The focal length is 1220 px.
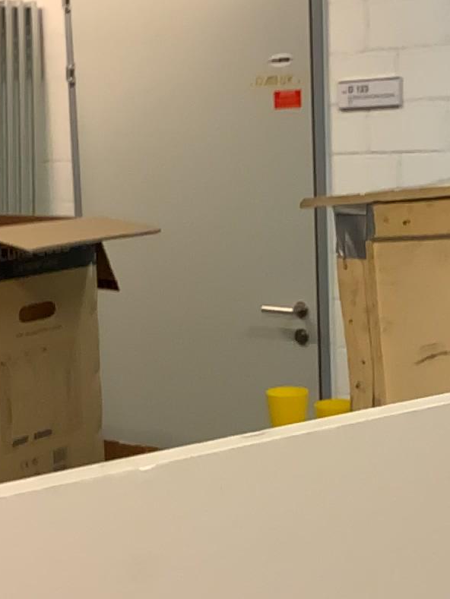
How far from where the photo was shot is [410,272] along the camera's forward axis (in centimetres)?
166

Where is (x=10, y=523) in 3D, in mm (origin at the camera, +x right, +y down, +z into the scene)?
(-120, 126, 687)

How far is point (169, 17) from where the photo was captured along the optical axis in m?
4.00

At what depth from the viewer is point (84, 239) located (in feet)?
7.18

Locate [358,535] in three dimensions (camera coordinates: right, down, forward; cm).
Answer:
(9, 16, 81)

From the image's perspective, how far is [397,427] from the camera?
824 millimetres

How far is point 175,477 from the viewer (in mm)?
745

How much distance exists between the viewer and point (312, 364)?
11.8 feet

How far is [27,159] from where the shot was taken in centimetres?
437

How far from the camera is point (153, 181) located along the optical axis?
411 centimetres

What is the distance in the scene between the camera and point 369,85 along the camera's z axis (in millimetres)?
3533

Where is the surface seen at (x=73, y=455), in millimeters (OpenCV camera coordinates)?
(-260, 268, 2105)
